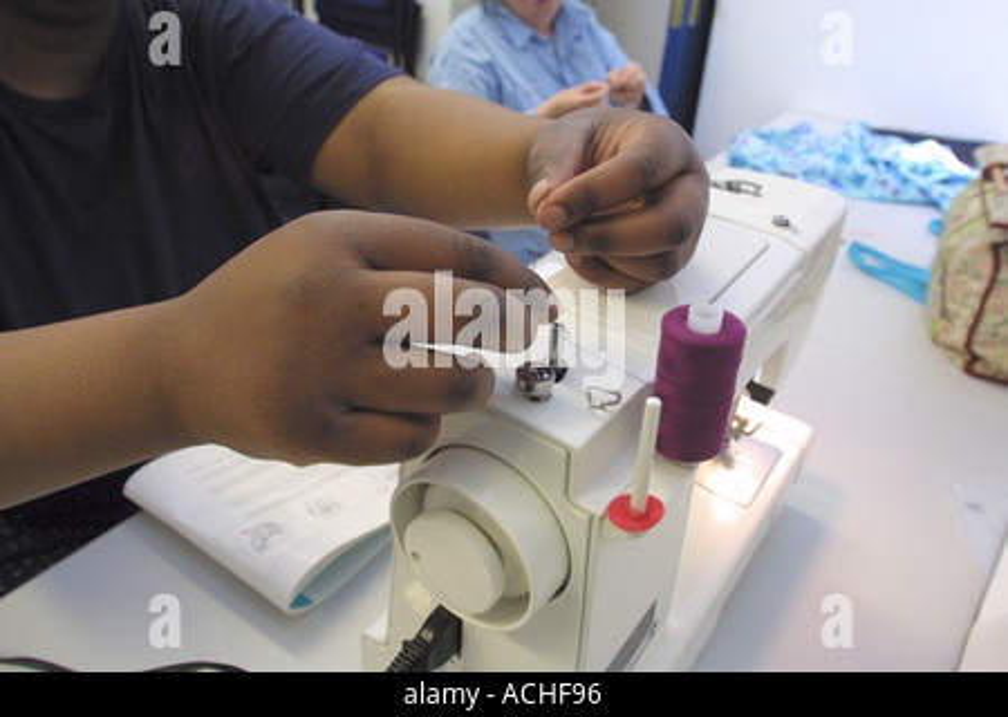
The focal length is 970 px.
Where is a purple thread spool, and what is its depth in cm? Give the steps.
Position in the image: (697, 379)
Opposite edges: (686, 462), (706, 305)
Span in pixels = √((706 − 686)² + (462 − 305)²) = 158 px
True span ≈ 7.3 cm
Depth = focal length × true span ÷ span in pixels = 970 × 7.3 ÷ 158 = 44.8 cm
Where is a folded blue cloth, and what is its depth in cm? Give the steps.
Position in the image: (856, 162)
Opposite edges: (731, 144), (973, 178)
Span in pixels = √((973 − 731)² + (178 − 144)²) = 244 px
True span ≈ 33.7 cm
Depth = focal length × true span ÷ span in pixels = 970 × 33.7 ÷ 244 = 134.0 cm
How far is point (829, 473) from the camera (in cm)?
77.6
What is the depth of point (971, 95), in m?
1.545
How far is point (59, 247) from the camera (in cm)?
69.7
